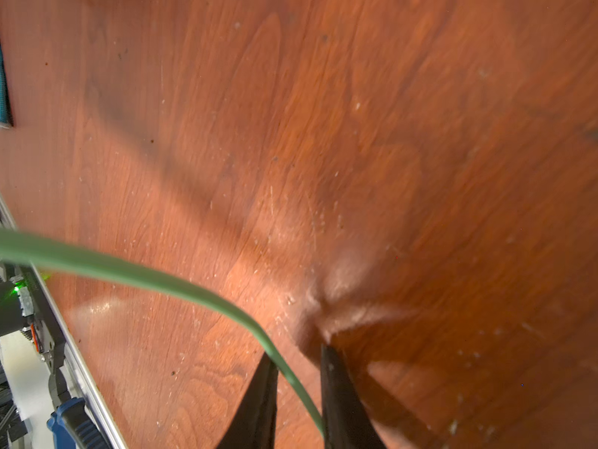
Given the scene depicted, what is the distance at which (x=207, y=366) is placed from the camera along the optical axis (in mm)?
144

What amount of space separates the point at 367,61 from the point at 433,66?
0.71 inches

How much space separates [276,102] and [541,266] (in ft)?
0.294

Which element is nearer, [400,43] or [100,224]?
[400,43]

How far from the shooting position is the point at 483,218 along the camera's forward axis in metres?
0.064

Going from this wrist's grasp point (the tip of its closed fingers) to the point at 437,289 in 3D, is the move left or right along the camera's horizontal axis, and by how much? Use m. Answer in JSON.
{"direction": "right", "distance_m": 0.041}

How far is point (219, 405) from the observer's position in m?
0.144

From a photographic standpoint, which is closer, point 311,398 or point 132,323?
point 311,398

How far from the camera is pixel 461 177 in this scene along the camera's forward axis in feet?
0.214

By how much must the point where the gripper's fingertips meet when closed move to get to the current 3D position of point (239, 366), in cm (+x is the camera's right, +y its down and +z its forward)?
(-2.9, 1.8, 3.3)

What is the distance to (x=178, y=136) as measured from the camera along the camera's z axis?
128 millimetres

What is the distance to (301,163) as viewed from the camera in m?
0.090

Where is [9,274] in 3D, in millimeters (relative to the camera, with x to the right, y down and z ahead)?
(-408, 65, 356)

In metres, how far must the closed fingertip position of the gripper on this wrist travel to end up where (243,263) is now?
0.045

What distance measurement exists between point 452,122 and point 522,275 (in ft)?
0.129

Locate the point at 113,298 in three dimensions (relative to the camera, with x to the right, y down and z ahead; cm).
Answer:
(-15.1, 5.6, 20.6)

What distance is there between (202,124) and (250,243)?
5.7 centimetres

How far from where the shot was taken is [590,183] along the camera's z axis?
53 millimetres

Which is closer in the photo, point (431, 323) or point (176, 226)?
point (431, 323)

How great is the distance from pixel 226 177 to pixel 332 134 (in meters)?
0.054

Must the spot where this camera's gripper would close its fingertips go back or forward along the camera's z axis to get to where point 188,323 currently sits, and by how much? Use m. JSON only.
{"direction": "forward", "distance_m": 0.053}

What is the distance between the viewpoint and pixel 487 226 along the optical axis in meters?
0.064

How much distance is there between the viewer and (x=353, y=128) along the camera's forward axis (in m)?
0.078

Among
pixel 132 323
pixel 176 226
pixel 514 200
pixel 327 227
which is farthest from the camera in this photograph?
pixel 132 323

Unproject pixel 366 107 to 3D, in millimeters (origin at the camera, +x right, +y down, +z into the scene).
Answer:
(20, -33, 75)

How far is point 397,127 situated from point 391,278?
43mm

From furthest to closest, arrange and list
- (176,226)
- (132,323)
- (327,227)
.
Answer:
(132,323)
(176,226)
(327,227)
